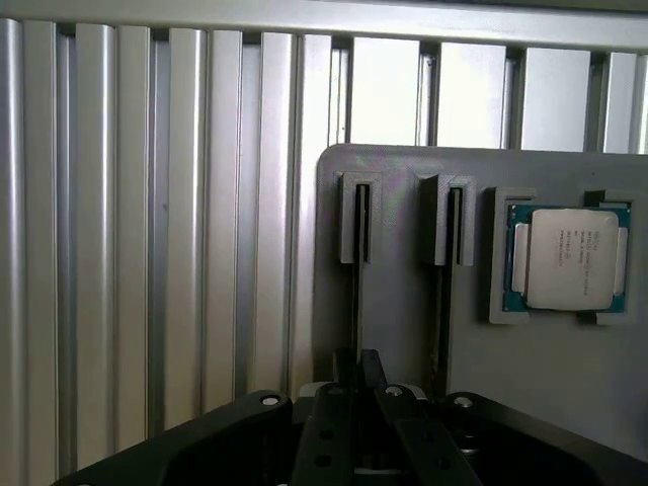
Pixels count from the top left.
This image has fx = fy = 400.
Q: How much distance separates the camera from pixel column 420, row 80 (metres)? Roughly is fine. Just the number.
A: 0.18
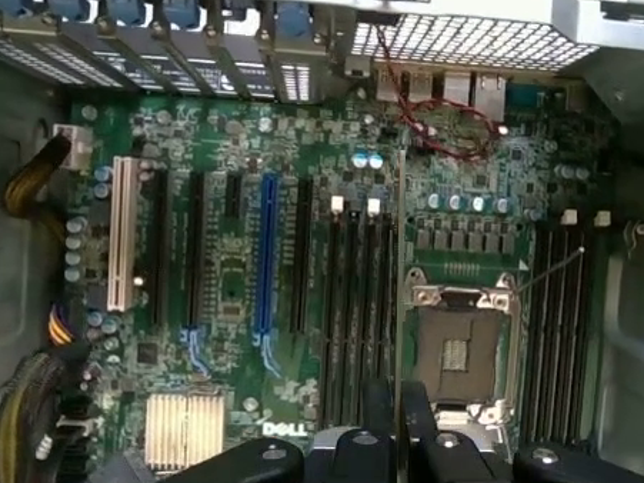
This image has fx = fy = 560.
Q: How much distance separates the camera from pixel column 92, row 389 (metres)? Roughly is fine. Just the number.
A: 0.33
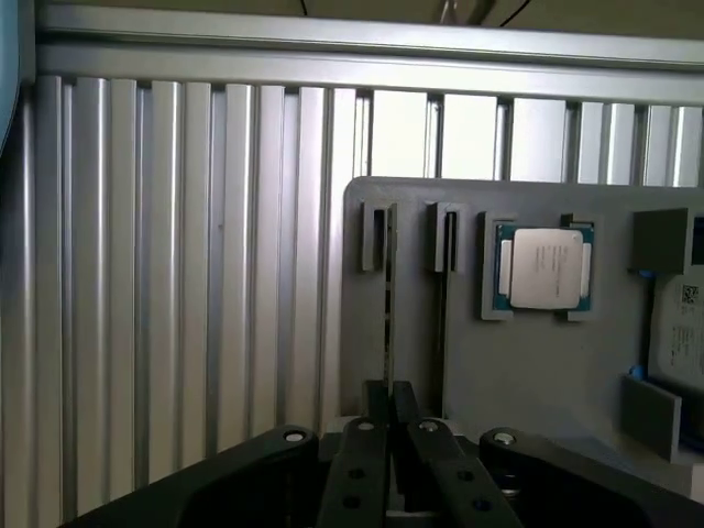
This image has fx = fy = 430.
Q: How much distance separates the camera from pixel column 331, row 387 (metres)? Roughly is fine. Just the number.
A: 0.24
